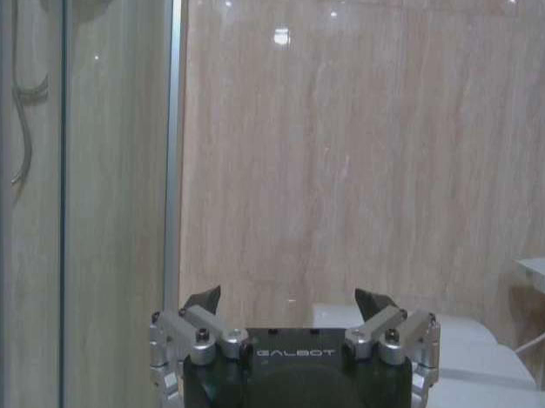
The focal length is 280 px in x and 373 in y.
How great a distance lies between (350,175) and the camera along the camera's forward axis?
0.790 meters

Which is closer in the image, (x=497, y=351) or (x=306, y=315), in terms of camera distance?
(x=497, y=351)

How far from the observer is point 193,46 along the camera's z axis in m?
0.821

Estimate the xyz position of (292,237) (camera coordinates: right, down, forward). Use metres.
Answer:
(0.057, 0.071, 0.808)

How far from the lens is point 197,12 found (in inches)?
32.32

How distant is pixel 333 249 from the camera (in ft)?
2.632

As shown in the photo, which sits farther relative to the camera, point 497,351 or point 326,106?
point 326,106

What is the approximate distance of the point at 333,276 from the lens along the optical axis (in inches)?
31.73

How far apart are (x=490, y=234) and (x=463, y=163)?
0.169 metres

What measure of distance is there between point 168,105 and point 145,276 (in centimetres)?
35.1

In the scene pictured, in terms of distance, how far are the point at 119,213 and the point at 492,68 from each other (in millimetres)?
1070

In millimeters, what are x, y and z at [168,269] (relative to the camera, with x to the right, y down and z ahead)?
(-302, 142, 827)

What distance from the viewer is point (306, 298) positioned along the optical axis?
812 mm

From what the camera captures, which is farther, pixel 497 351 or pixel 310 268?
pixel 310 268

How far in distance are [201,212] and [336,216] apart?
390 millimetres

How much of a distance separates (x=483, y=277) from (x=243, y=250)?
27.02 inches

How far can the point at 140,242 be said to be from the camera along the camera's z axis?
2.518 feet

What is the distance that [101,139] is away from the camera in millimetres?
784

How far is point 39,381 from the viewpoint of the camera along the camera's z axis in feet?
2.774

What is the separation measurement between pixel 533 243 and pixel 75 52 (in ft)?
4.344

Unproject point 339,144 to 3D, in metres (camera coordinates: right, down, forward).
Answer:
(0.187, -0.123, 0.790)
